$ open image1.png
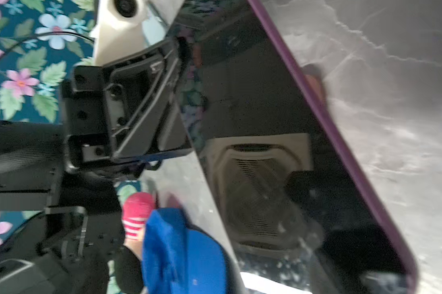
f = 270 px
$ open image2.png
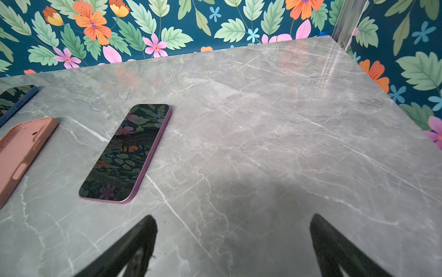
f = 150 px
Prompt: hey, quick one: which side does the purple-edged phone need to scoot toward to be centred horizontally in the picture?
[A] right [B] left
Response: A

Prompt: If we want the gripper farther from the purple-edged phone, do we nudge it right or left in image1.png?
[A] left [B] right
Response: A

